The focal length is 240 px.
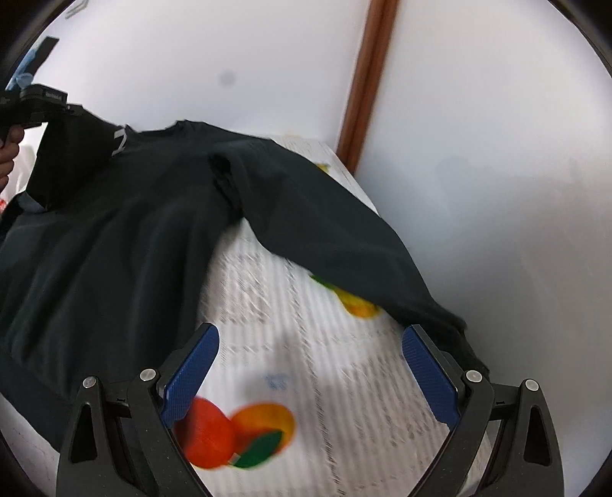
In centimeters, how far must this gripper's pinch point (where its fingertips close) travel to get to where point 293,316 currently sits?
7.5

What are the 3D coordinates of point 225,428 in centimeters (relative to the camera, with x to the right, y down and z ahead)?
(-5.8, 11.3, 12.1)

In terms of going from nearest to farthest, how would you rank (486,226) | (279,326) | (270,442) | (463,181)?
1. (270,442)
2. (279,326)
3. (486,226)
4. (463,181)

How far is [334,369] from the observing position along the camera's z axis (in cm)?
17.1

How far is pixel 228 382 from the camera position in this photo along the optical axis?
0.482ft

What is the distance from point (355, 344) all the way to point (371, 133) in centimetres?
46.1

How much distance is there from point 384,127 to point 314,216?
297 mm

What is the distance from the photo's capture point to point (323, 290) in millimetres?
227

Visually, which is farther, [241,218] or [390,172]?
[390,172]

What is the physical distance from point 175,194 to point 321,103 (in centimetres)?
42.2

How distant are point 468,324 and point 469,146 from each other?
0.767ft

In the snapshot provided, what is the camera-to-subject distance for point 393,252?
0.266 m

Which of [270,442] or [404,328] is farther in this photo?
[404,328]

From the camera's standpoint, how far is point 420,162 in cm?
33.3

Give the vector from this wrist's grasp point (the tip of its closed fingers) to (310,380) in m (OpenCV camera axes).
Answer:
(-0.002, 0.054, 0.032)

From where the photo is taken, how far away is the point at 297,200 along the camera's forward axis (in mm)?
294

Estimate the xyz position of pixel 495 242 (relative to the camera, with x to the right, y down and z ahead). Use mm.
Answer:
(215, -20, 214)

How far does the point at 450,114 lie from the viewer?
0.250 metres

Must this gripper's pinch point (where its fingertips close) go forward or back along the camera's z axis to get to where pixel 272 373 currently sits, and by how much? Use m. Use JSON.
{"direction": "forward", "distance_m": 0.030}

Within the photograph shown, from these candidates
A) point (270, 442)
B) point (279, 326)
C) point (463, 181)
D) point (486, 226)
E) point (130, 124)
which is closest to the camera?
point (270, 442)

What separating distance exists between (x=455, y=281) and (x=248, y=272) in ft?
0.873

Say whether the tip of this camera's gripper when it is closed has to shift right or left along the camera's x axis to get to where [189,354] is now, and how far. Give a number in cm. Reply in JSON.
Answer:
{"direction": "left", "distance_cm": 5.0}

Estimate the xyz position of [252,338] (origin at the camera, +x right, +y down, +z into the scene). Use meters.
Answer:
(-0.047, 0.063, 0.178)

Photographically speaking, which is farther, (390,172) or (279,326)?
(390,172)

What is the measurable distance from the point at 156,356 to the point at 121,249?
11.7cm

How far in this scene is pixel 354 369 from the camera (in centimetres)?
17.2

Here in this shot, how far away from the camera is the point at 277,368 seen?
16.4 centimetres
